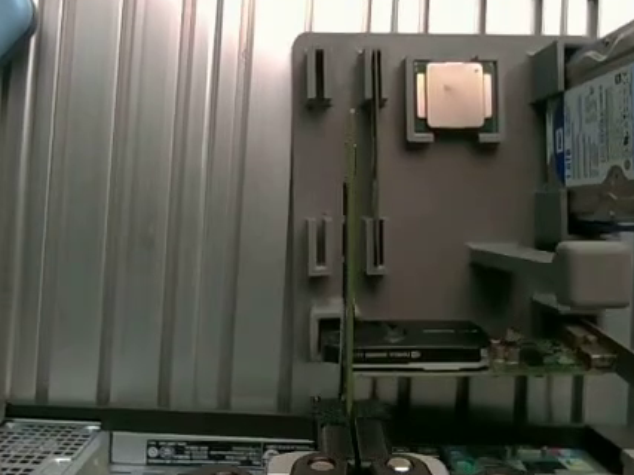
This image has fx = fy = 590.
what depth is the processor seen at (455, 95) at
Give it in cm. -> 36.8 centimeters
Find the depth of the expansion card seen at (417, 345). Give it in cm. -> 31.7 centimeters
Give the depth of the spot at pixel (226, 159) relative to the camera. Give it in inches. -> 15.2 inches
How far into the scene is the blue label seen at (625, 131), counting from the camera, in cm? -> 28.8 centimeters
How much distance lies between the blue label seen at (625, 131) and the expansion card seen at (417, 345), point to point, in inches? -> 6.0 inches
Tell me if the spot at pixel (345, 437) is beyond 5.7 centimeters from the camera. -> yes
